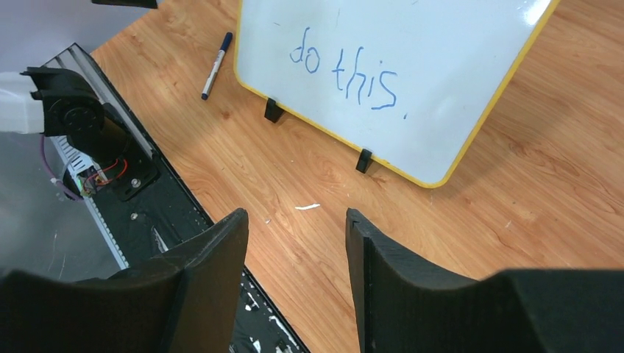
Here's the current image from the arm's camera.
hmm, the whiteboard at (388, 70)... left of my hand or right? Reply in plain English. To center on the whiteboard at (388, 70), the arm must translate right.
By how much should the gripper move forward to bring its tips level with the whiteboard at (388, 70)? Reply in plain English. Depth-wise, along the approach, the whiteboard at (388, 70) lies in front of the fingers by 23 cm.
